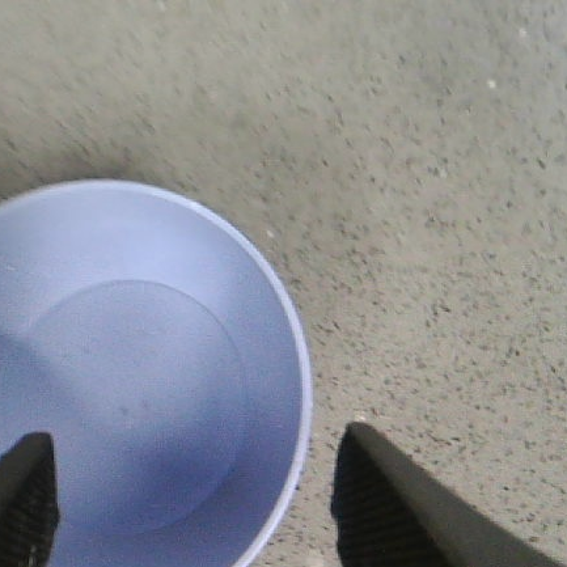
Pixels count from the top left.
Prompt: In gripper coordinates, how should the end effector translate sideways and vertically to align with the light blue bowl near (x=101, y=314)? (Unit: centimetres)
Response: Left: 4.3 centimetres, down: 3.5 centimetres

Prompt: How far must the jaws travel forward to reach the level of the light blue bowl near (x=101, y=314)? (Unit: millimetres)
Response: Approximately 166 millimetres

